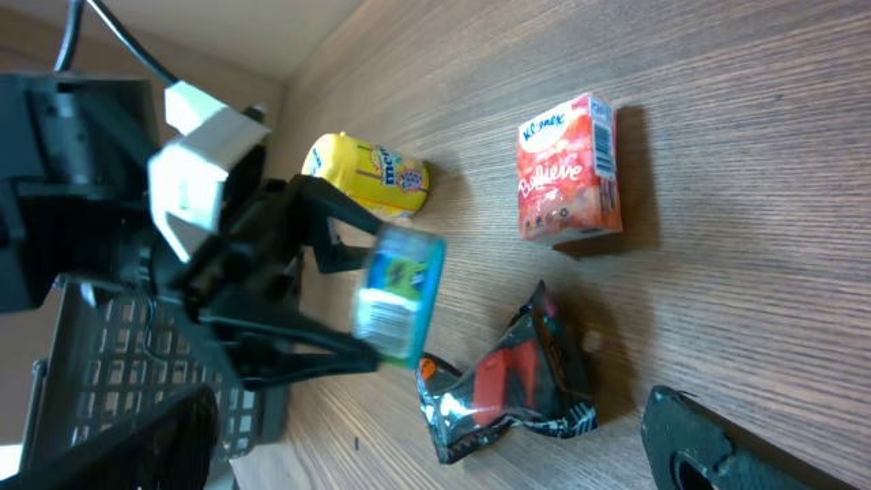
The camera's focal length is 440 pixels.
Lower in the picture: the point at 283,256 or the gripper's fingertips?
The gripper's fingertips.
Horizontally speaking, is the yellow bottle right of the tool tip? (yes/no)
No.
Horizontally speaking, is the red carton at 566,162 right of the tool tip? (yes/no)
Yes.
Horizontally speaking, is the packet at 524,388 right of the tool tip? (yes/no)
Yes.
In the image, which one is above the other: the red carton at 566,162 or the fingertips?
The red carton at 566,162.
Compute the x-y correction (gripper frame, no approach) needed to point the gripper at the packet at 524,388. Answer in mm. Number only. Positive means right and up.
(52, -105)
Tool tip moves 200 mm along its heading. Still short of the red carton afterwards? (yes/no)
No.
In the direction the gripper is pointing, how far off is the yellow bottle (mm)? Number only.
281
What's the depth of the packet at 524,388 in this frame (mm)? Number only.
246
